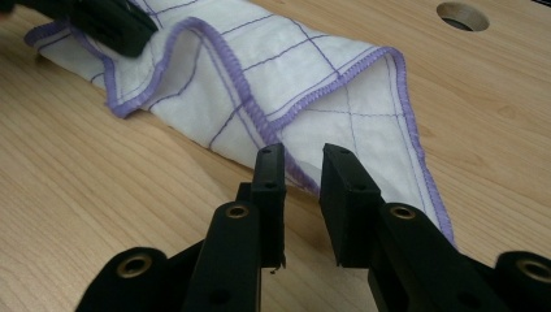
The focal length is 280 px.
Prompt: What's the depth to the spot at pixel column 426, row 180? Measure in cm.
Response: That's 16.3 cm.

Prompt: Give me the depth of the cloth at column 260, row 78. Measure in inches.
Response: It's roughly 6.7 in from the lens.

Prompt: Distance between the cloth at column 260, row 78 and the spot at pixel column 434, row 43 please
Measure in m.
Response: It comes to 0.171 m.

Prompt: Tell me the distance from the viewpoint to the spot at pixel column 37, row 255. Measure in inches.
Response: Looks like 5.1 in.

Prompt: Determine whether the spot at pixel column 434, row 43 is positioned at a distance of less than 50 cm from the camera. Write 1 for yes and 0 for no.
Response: 1

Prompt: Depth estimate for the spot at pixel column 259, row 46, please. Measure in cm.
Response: 18.3 cm.

